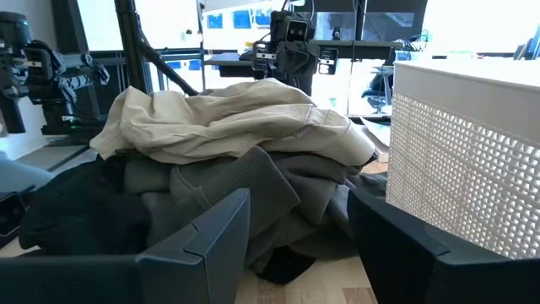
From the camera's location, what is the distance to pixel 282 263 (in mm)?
310

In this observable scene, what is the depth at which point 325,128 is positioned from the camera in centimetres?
30.5

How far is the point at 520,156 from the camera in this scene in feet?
0.532

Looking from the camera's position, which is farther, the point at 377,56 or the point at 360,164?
the point at 377,56

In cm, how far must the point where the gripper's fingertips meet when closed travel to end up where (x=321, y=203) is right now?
18.4

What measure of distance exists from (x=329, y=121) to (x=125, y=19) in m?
0.615

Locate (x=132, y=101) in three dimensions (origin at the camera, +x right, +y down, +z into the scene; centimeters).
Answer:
(-18.0, -6.6, 34.8)

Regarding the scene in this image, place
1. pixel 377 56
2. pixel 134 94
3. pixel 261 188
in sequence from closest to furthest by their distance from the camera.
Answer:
pixel 261 188, pixel 134 94, pixel 377 56

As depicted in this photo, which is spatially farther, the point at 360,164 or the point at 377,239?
the point at 360,164

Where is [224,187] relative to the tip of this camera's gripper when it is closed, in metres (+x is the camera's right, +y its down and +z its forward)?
(-0.056, 0.014, 0.147)

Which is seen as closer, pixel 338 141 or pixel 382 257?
pixel 382 257

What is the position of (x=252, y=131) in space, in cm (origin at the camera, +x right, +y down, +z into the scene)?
(-2.3, -2.5, 30.9)

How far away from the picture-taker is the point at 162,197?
0.295 m

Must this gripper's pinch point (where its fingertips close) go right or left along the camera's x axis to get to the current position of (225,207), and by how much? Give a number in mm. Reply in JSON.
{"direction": "left", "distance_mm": 26}

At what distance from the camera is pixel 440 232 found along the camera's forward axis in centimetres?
6.9

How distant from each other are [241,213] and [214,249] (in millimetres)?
25

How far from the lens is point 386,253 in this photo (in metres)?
0.077

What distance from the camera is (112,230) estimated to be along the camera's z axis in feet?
0.831

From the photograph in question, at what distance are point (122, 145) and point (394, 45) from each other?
3.690ft

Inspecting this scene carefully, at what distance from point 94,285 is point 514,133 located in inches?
8.47

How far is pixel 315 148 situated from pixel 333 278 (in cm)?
14.3

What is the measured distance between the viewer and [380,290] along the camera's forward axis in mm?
81

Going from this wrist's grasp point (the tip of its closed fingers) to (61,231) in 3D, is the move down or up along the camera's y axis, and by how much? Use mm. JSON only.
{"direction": "down", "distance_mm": 51}

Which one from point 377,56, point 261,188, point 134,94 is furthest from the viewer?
point 377,56

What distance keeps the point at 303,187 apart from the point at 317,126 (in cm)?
7.1

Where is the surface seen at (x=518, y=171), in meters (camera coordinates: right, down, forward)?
(0.149, 0.011, 0.164)

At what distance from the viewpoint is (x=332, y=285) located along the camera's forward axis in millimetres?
289
